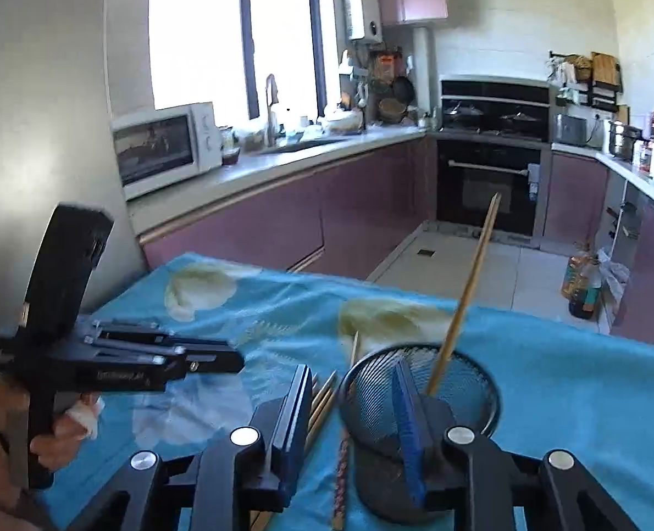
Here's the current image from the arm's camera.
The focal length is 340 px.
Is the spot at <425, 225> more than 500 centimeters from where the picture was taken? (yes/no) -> no
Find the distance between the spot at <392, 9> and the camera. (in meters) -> about 2.112 meters
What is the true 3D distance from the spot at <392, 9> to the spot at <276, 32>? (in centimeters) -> about 106.0 centimeters
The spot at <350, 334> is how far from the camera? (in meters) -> about 0.366 meters
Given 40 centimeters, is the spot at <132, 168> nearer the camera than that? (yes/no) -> no
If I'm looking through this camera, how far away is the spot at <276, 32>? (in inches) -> about 70.1 inches
